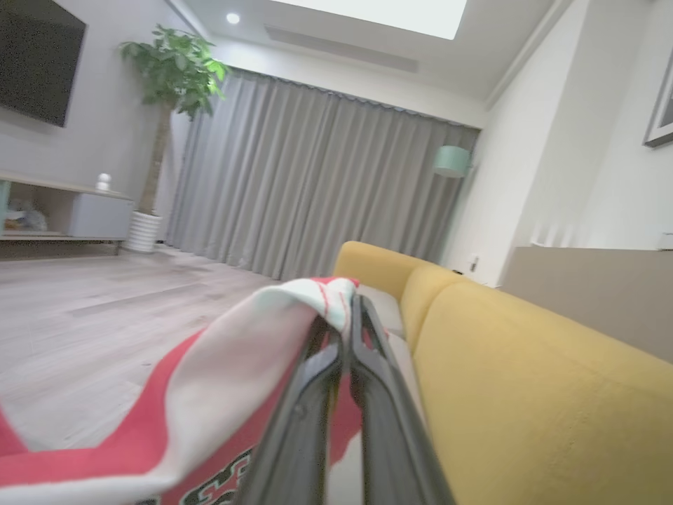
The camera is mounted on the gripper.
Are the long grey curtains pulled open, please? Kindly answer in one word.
No
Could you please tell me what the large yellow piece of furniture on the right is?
It is a sofa.
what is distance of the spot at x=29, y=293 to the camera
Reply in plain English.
It's roughly 1.74 m from the lens.
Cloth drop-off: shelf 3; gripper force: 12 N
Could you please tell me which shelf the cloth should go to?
Shelf 3
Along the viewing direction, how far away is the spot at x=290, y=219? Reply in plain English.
3.87 m or so.
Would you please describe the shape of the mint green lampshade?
The lampshade is shaped like a cylinder.
